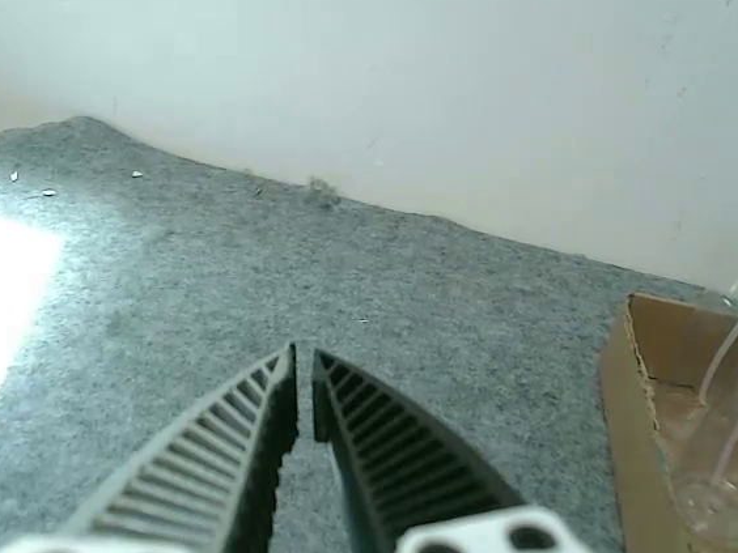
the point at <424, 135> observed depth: 0.522 meters
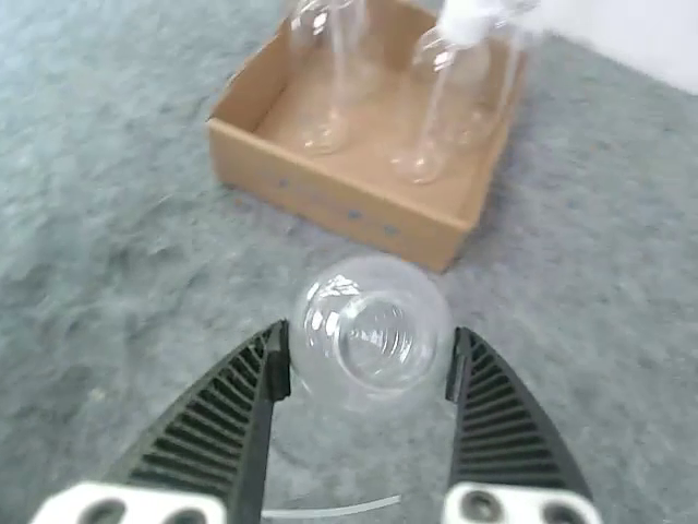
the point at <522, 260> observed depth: 0.321 meters
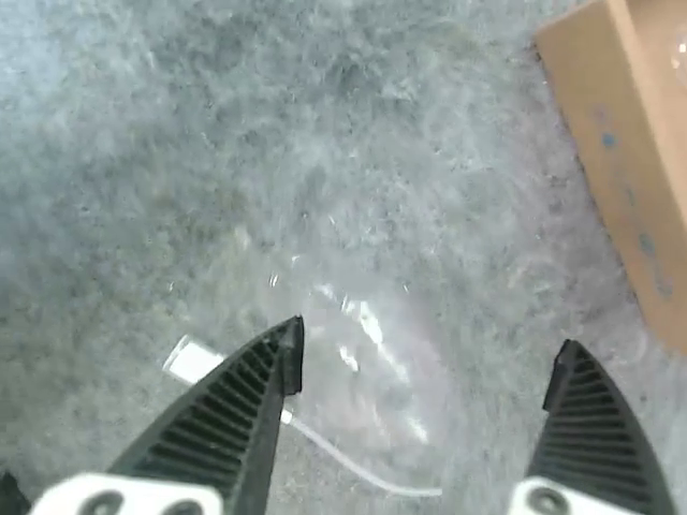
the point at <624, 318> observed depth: 0.229 meters
